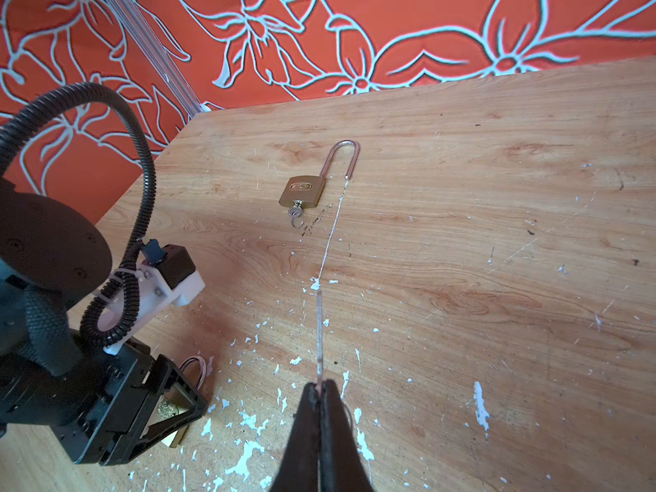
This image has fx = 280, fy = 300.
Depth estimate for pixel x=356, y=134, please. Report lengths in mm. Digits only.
439
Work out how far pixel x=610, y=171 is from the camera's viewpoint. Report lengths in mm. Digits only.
269
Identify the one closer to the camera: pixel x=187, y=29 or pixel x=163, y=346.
pixel x=163, y=346
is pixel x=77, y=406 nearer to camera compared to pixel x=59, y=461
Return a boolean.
True
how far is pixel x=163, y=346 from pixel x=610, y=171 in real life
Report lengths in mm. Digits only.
508
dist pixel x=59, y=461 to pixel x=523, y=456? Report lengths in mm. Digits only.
438
